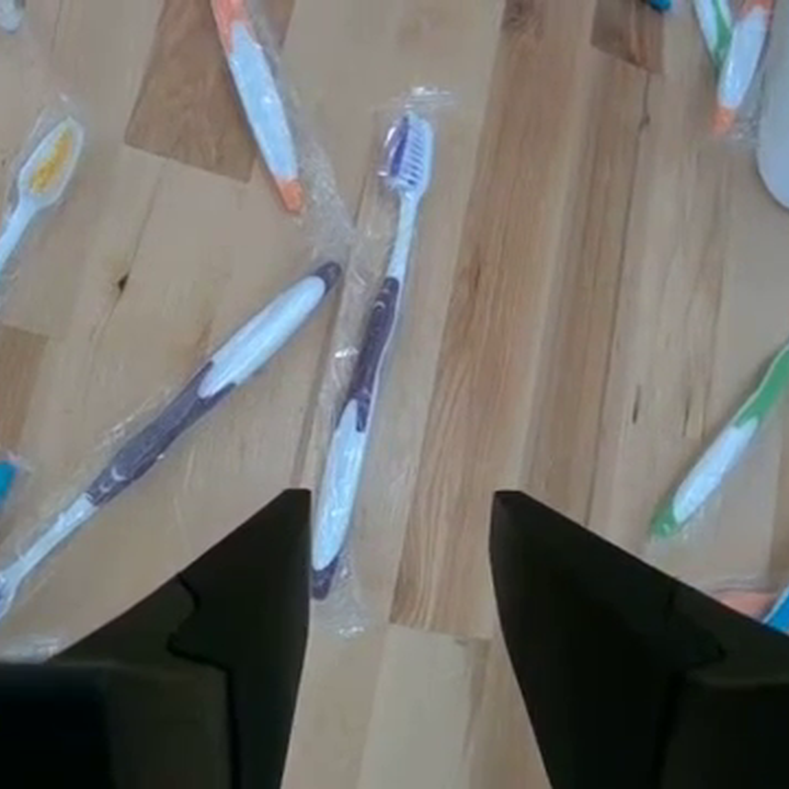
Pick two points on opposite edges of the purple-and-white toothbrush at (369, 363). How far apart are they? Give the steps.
True size ~ 18.7 cm
Endpoints: (323, 598), (418, 114)
Size in the image = sqrt((418 - 323)**2 + (598 - 114)**2) = 493 px
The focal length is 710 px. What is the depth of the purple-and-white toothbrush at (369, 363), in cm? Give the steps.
Depth = focal length * true size / size in the image = 710 * 18.7 / 493 = 26.9 cm
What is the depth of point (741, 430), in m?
0.31
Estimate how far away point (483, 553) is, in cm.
27.4
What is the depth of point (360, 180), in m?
0.28
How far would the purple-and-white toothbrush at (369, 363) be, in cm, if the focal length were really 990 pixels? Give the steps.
Depth = focal length * true size / size in the image = 990 * 18.7 / 493 = 37.6 cm
